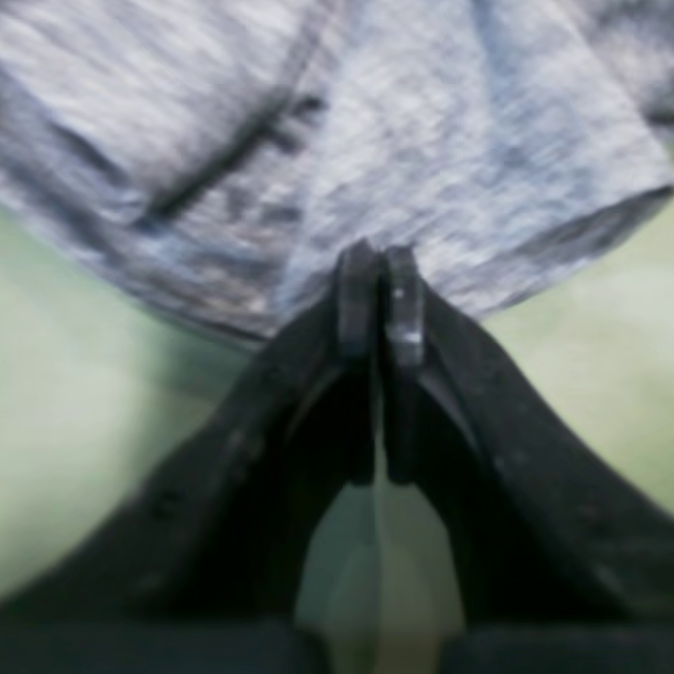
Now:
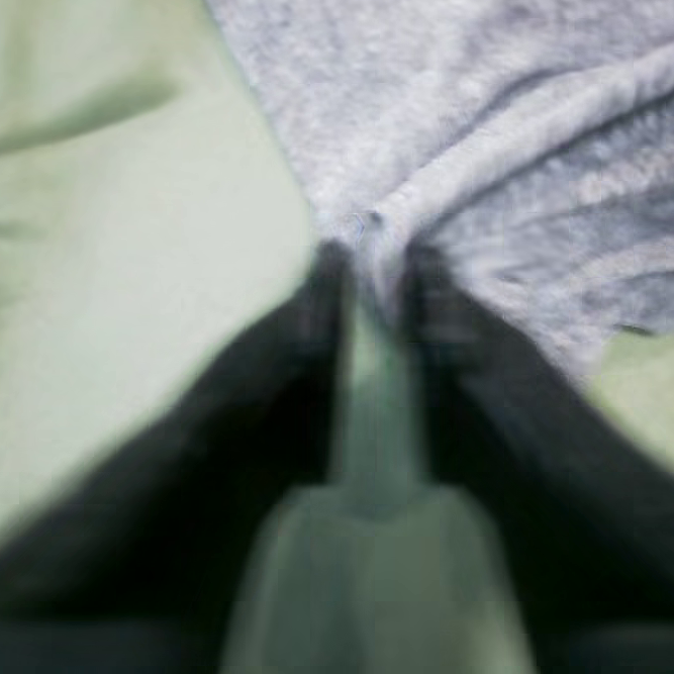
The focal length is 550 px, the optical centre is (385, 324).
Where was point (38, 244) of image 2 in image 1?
out of view
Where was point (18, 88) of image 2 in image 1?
out of view
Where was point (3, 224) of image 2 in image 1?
out of view
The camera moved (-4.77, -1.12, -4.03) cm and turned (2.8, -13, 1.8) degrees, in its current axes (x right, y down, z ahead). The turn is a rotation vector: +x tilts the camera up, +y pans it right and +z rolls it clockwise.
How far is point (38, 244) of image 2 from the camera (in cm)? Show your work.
In image 1: out of view, so can't triangulate
Depth ≈ 17.5 cm
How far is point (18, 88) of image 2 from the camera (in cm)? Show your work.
In image 1: out of view, so can't triangulate
Depth ≈ 17.9 cm
